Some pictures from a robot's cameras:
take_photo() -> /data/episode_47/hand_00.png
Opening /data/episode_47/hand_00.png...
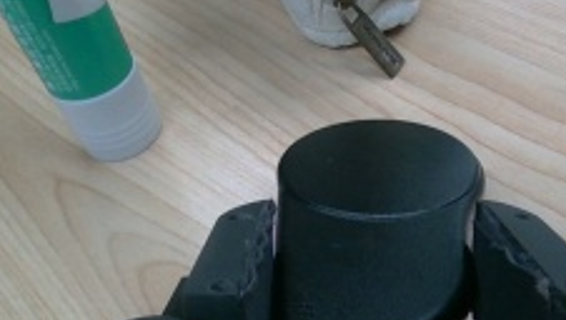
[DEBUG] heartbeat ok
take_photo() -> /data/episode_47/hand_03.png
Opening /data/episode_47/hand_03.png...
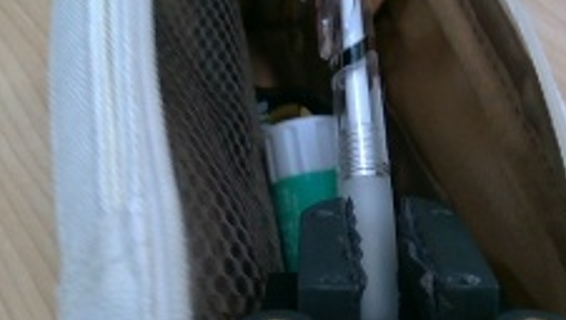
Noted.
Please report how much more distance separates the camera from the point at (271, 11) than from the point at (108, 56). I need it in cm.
15.2
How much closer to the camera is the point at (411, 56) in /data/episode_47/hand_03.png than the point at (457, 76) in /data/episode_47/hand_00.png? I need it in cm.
5.1
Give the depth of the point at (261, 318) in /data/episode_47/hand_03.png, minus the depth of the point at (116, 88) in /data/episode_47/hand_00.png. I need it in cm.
-8.6
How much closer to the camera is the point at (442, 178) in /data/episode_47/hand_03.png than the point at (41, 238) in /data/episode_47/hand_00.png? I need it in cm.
4.6
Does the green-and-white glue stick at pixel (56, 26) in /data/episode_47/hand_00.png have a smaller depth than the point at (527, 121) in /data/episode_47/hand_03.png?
No.
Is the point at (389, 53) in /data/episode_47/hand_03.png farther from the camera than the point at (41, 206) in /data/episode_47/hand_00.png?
No.
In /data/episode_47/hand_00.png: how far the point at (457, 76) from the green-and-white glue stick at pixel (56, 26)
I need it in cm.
11.7
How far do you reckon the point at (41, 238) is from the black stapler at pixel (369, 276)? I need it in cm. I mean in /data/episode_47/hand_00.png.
10.9
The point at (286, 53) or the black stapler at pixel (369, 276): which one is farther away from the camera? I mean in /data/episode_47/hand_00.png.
point at (286, 53)
